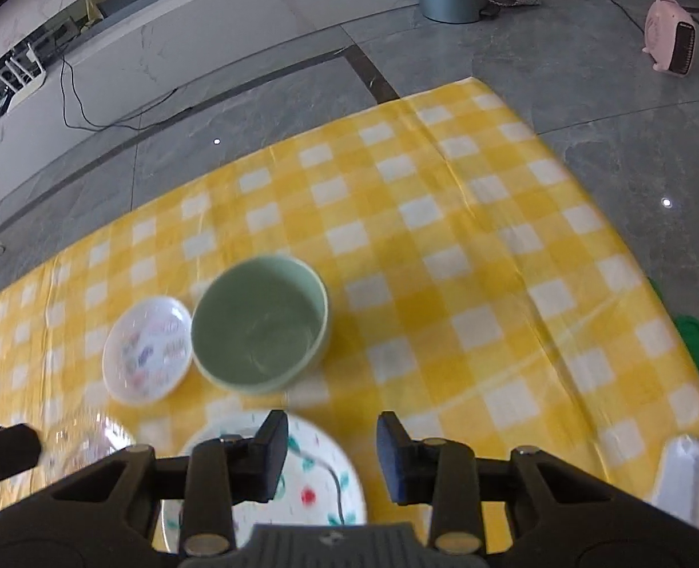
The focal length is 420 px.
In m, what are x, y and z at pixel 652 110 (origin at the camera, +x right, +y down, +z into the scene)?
(0.840, -0.500, 0.902)

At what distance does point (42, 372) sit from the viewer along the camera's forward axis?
0.357 metres

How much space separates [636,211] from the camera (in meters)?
0.763

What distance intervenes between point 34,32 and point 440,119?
171.5 centimetres

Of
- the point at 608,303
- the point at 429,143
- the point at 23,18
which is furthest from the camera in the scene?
the point at 23,18

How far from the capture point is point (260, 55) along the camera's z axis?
1.353 meters

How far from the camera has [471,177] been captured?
359 mm

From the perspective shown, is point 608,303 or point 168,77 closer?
point 608,303

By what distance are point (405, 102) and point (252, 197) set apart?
0.192 metres

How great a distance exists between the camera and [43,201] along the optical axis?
125.8 cm

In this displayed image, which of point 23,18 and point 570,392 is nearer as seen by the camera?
point 570,392

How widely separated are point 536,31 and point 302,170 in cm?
125.3

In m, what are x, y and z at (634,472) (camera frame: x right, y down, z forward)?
(0.189, 0.118, 0.216)

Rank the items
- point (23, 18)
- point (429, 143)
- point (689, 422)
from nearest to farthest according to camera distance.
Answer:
point (689, 422)
point (429, 143)
point (23, 18)

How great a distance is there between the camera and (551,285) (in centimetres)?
29.6

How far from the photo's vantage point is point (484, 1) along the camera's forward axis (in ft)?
3.920

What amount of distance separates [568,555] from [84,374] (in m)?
0.410

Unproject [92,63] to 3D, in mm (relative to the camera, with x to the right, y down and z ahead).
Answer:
(-876, -794, 1155)

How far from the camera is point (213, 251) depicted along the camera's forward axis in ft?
1.236

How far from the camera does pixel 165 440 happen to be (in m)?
0.295

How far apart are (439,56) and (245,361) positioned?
117.5 centimetres

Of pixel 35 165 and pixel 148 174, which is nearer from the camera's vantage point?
pixel 148 174

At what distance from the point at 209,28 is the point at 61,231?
83.5 centimetres
